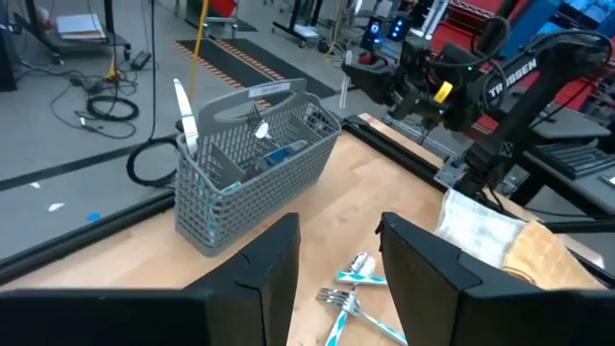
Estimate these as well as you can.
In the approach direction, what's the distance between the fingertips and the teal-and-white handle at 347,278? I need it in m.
0.303 meters
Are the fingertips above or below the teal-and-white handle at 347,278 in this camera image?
above
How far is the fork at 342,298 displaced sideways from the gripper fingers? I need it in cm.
3.7 centimeters to the right
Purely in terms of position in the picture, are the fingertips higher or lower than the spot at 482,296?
higher
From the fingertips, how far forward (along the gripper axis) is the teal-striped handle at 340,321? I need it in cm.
23.5 centimeters
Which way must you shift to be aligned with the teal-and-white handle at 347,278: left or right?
right
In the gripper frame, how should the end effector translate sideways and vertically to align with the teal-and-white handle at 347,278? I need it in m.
0.046 meters to the right, 0.258 meters down
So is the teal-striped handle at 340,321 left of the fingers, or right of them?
right
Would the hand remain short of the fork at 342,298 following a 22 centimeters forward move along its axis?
yep
